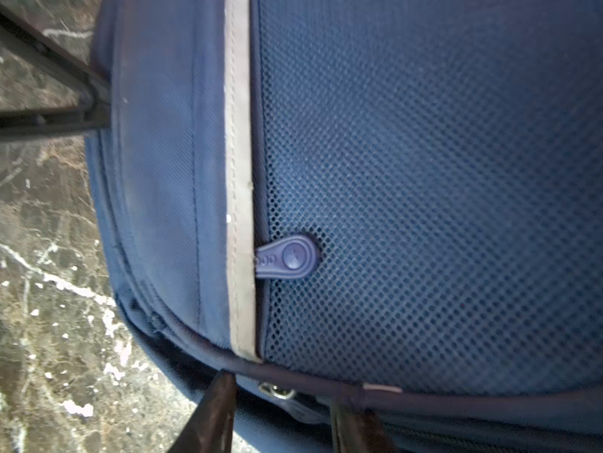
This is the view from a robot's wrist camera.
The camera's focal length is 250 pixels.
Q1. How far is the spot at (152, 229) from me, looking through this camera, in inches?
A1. 3.9 in

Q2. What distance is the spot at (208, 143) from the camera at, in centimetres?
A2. 9.0 cm

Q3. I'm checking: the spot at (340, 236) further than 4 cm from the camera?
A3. yes

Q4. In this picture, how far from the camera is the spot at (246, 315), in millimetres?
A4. 82 mm

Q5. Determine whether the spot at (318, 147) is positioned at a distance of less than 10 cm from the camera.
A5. yes

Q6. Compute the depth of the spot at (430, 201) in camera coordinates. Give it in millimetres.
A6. 70 mm

